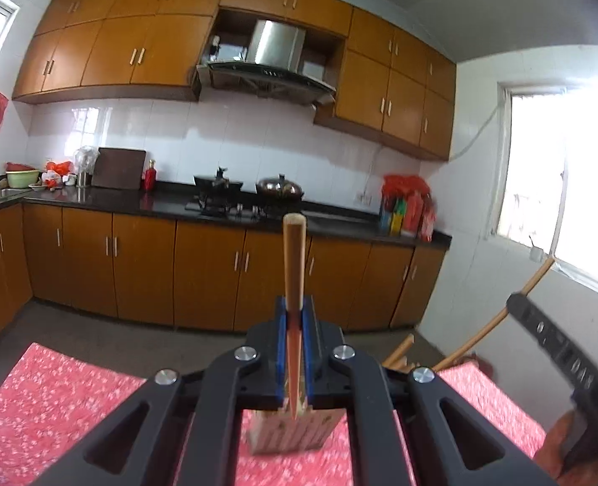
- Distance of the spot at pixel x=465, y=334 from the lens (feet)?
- 5.1 ft.
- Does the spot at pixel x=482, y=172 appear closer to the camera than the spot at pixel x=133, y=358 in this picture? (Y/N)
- N.
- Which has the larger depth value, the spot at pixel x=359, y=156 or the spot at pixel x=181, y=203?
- The spot at pixel x=359, y=156.
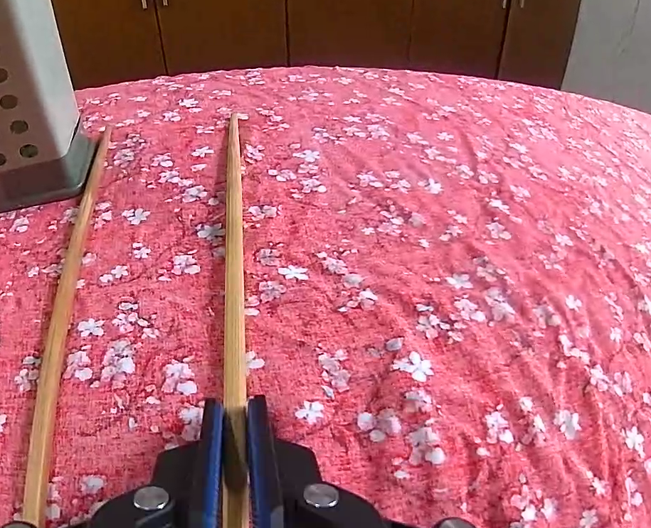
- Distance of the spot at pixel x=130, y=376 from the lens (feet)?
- 0.4 ft.
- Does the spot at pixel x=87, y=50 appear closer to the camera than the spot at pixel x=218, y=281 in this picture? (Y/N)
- N.
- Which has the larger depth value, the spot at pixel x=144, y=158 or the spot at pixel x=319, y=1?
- The spot at pixel x=319, y=1.
